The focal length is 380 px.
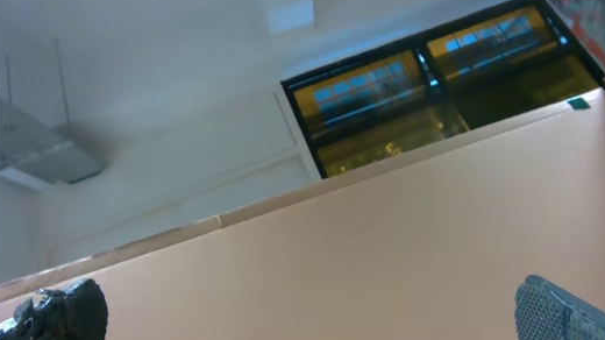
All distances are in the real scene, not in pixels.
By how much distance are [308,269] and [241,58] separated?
2055 mm

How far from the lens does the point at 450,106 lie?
261.2cm

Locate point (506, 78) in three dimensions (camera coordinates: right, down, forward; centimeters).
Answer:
(146.1, -65.4, 261.5)

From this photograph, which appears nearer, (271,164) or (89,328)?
(89,328)

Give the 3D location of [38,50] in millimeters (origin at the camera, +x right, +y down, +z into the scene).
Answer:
(-1505, -683, 2202)

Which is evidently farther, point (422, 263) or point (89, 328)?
point (422, 263)

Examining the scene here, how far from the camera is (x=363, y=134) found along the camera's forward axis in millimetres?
2630

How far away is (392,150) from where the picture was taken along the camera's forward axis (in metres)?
2.579

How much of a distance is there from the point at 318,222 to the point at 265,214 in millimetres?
120

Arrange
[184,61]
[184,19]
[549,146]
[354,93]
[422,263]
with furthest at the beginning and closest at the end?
[354,93] > [184,61] > [184,19] > [549,146] > [422,263]

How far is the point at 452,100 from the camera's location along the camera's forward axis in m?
2.608

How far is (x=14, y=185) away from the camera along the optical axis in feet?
8.877

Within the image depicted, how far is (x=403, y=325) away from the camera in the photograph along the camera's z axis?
774 millimetres

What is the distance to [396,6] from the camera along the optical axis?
2.528 meters

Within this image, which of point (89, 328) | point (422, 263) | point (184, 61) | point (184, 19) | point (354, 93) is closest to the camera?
point (89, 328)

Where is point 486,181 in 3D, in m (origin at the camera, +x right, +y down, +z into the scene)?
(0.442, 0.026, 0.883)

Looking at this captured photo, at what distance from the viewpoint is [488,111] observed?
255.6cm

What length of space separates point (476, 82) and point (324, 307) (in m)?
2.382

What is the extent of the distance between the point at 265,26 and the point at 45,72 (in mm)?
1361

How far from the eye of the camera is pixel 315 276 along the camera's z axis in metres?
0.810

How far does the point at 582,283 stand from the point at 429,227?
35.0cm

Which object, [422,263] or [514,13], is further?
[514,13]

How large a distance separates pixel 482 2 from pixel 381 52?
0.838m
